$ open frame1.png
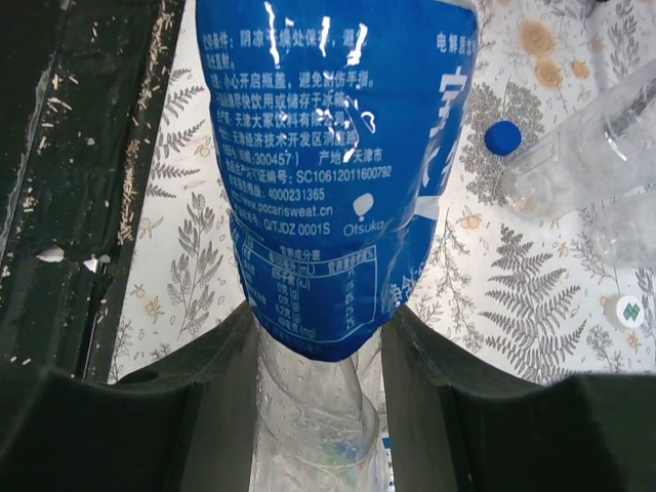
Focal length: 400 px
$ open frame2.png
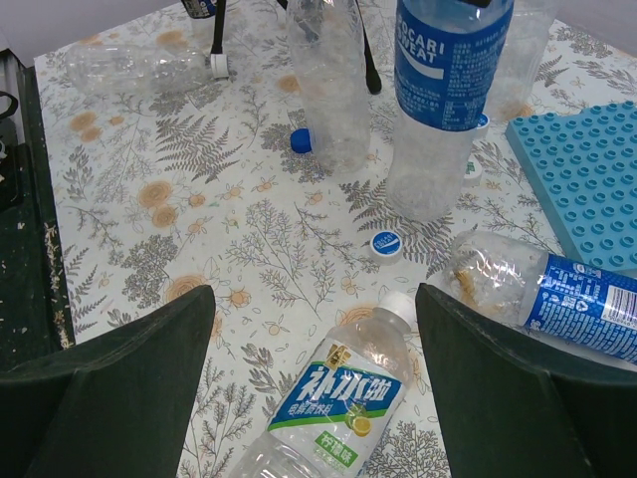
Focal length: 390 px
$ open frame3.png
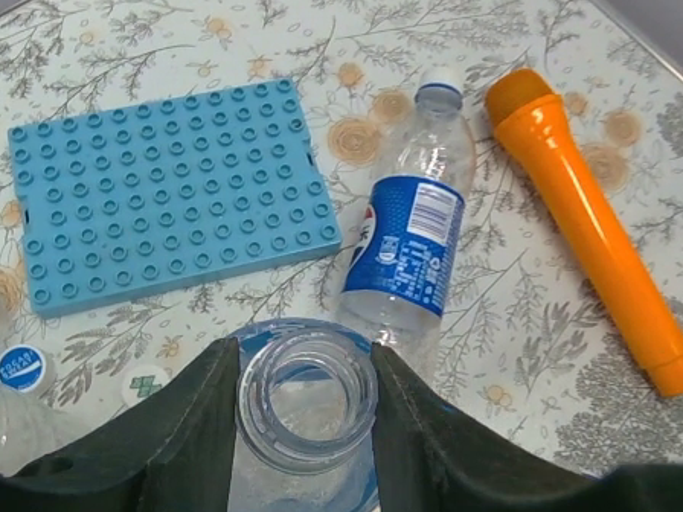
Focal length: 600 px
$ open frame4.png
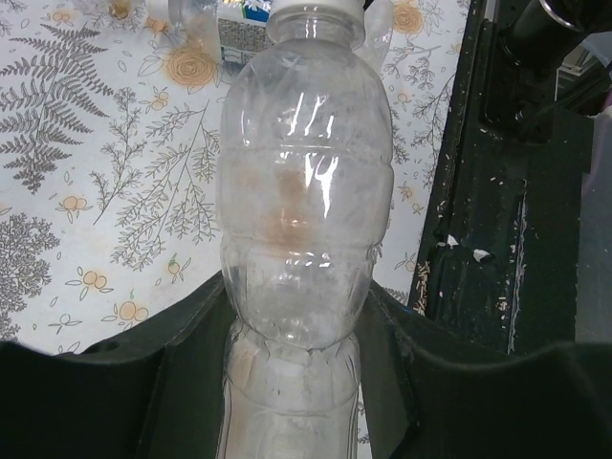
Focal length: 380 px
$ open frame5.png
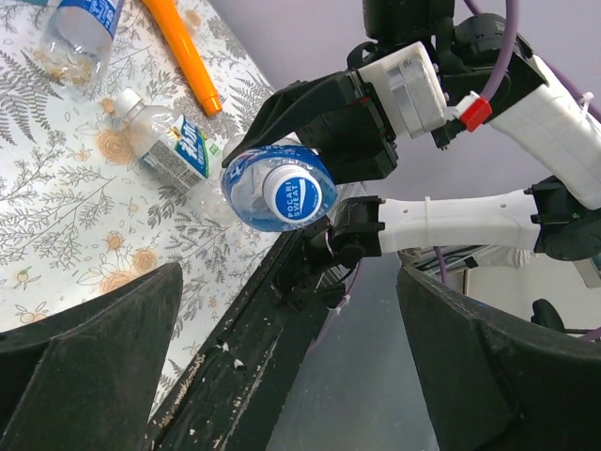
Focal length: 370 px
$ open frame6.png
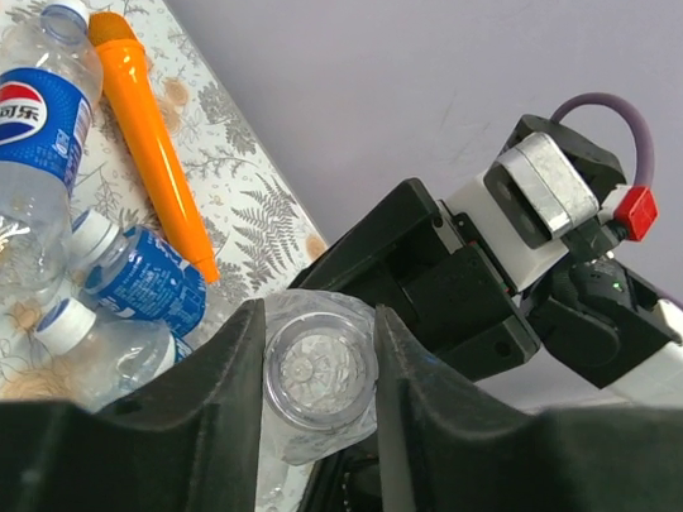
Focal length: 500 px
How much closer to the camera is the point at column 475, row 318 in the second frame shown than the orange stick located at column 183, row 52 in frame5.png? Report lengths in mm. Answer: 426
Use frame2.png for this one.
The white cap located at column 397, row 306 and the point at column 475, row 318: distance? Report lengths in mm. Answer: 181
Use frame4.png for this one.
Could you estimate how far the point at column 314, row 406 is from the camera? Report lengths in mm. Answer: 97
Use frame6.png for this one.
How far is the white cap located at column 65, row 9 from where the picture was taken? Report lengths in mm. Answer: 348
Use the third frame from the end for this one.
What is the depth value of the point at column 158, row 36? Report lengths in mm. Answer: 333
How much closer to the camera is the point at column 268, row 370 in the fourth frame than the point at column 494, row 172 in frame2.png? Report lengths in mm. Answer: 306
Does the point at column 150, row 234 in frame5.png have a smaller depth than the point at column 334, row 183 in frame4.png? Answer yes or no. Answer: No.
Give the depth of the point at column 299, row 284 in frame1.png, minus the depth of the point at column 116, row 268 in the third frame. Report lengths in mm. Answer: -278
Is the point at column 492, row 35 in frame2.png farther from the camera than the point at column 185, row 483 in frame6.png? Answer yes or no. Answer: Yes.
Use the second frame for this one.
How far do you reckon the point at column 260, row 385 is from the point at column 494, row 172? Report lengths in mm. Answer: 309
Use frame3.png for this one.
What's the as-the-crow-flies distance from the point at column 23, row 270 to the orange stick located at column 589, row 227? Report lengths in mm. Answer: 361
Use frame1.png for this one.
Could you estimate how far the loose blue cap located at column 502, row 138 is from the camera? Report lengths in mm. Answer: 357
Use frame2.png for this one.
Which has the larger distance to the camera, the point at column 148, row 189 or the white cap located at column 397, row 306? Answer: point at column 148, row 189
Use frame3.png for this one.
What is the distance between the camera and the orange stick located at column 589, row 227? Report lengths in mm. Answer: 394
